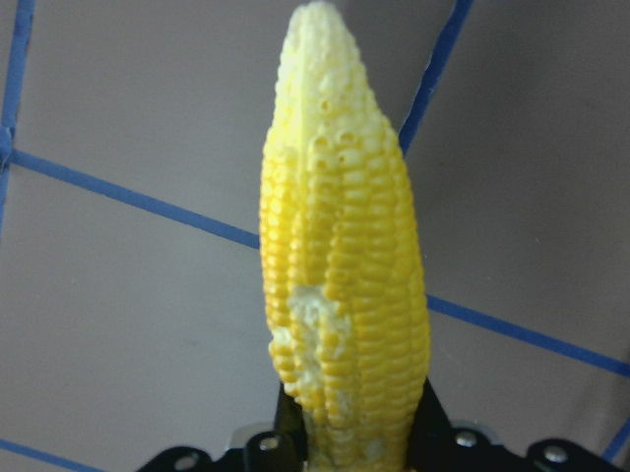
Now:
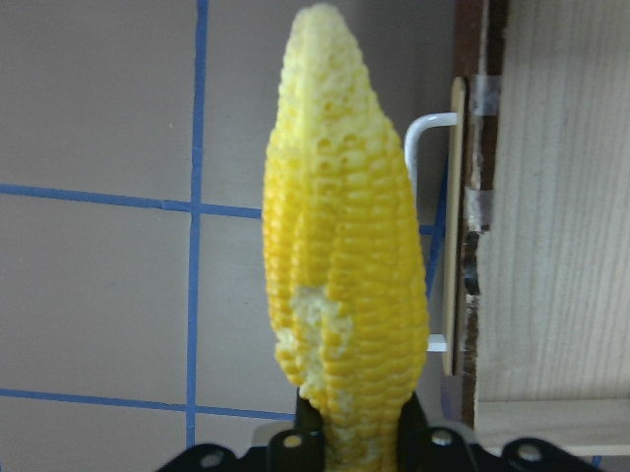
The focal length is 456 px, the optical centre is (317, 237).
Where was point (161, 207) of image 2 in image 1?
hidden
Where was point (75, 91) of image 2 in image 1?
hidden
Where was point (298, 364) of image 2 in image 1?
moved
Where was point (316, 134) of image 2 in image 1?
moved
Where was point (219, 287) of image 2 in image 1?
hidden
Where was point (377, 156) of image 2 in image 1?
moved
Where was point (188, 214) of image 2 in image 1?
hidden
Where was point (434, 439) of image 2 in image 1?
on the gripper
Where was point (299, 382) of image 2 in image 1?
moved
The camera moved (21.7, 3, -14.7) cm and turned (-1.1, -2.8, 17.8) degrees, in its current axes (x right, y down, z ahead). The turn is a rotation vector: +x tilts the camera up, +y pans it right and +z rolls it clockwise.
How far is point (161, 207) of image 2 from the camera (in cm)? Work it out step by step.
Match in image 1: hidden, so can't triangulate
Estimated depth ≈ 45.4 cm
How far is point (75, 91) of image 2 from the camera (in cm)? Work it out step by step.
Match in image 1: hidden, so can't triangulate
Estimated depth ≈ 42.6 cm
